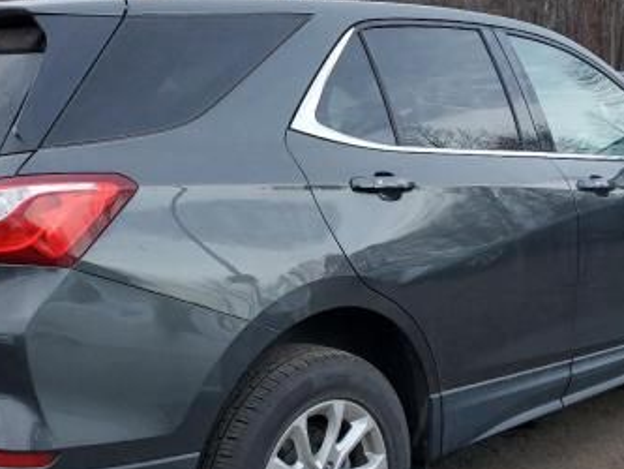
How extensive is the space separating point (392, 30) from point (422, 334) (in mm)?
1029

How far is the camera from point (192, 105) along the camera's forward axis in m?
2.61

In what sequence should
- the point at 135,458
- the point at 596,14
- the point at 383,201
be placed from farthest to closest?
the point at 596,14 → the point at 383,201 → the point at 135,458

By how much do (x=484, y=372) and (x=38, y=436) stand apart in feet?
5.18

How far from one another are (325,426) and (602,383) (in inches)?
60.1

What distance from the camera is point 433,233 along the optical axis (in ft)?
9.92

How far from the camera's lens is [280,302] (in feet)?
8.39

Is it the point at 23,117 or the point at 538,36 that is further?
the point at 538,36

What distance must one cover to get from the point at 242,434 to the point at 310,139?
86 cm

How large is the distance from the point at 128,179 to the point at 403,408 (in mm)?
1242

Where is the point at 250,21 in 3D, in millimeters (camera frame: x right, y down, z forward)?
(-181, -621, 2864)

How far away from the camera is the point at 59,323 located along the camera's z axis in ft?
7.31

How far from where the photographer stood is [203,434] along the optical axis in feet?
7.97

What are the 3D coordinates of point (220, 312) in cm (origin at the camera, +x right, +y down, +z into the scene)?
(-23, 19, 243)

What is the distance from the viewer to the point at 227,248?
2.49 meters

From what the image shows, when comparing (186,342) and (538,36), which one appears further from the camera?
(538,36)

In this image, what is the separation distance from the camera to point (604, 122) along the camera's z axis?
13.4ft

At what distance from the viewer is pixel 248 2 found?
2934mm

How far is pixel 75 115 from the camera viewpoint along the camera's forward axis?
243 cm

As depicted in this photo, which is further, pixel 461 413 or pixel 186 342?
pixel 461 413

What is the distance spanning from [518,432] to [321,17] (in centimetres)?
217

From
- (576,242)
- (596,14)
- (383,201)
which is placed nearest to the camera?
(383,201)

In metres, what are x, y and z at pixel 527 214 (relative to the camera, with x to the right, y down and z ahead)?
(0.75, -0.07, 3.38)
